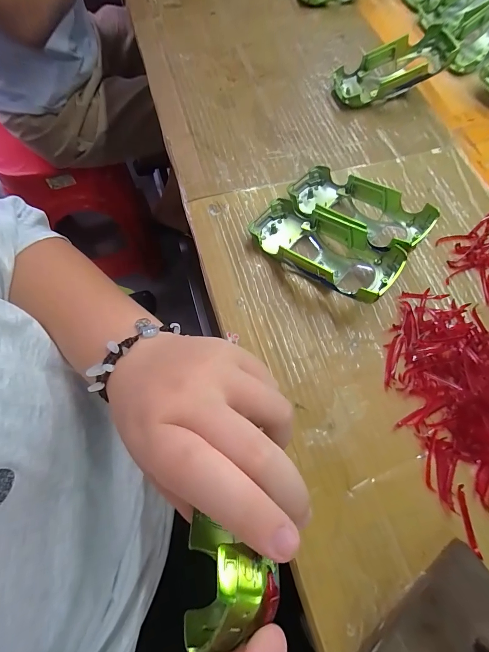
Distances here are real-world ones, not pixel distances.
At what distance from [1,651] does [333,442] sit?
0.230m

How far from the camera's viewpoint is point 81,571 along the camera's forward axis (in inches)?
8.71

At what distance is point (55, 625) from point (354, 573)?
7.71 inches

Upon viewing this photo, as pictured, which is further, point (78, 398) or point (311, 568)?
point (78, 398)

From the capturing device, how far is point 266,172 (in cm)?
32.8

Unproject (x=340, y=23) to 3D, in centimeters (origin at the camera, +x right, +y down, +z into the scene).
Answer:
(13.5, -42.6, 43.7)

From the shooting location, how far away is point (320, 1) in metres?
0.441

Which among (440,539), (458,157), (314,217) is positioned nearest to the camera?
(440,539)

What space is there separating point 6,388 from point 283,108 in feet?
1.273

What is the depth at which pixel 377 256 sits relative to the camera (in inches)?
10.47

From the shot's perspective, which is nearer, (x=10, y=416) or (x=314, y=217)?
(x=10, y=416)

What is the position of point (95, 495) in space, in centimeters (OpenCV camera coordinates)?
(-11.5, 13.1, 23.9)

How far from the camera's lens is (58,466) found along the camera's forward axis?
0.696ft

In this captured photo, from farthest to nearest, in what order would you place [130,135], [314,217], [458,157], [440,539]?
[130,135]
[458,157]
[314,217]
[440,539]

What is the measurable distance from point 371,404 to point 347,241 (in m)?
0.143

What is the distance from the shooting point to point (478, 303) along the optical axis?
28.3cm

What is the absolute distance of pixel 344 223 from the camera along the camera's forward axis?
10.47 inches

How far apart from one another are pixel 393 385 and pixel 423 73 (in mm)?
359

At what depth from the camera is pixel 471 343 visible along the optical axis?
0.859 ft

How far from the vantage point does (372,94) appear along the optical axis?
14.37 inches

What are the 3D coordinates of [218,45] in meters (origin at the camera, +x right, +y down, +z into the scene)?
(-0.032, -0.350, 0.387)

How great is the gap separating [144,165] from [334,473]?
3.829 feet
